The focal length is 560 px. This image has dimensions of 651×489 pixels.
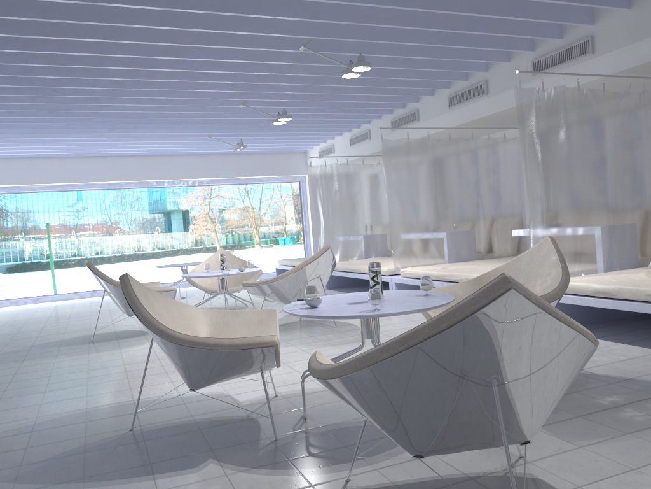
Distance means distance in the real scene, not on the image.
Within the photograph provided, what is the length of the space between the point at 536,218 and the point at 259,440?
2893 mm

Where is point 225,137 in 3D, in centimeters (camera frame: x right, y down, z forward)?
(-164, -174, 923)

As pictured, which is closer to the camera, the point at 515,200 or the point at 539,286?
the point at 539,286

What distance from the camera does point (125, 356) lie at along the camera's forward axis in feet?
14.8

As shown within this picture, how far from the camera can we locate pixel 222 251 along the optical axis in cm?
712

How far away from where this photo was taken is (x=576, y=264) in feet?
14.6

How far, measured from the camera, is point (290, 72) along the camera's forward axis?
5.61 m

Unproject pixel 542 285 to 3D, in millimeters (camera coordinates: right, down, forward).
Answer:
(1221, 231, 3171)

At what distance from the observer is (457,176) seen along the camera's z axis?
669cm

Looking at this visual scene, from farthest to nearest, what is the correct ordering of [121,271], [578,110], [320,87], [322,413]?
[121,271] → [320,87] → [578,110] → [322,413]

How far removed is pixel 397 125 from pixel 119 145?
14.4 feet

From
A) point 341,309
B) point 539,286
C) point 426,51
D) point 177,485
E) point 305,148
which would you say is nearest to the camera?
point 177,485

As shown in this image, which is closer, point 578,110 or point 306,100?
point 578,110

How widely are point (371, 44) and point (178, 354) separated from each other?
148 inches

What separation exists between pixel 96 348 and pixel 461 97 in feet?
15.4

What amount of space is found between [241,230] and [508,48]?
27.1 ft

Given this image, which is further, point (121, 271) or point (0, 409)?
point (121, 271)

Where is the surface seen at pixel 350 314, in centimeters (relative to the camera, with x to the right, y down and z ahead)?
(11, 29, 236)

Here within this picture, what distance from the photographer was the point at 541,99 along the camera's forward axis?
14.3 feet

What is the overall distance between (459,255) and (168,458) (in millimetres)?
4954

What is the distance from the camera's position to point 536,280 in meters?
3.26

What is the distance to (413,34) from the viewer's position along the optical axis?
4929 mm

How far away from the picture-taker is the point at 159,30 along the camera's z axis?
14.6 ft
